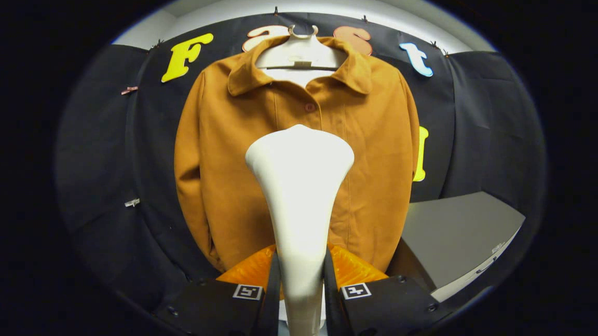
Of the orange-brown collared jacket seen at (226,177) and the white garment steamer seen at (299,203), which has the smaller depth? I'd say the white garment steamer.
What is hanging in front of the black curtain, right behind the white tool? An orange-brown jacket
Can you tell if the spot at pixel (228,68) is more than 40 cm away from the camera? No.
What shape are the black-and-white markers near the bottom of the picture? Square
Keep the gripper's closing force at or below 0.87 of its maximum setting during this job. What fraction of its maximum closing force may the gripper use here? The gripper may use up to 0.87 of its maximum closing force.
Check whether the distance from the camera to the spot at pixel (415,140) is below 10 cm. No.
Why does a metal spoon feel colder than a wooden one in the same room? Metal conducts heat away from your hand faster than wood does.
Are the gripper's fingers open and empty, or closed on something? Closed on something
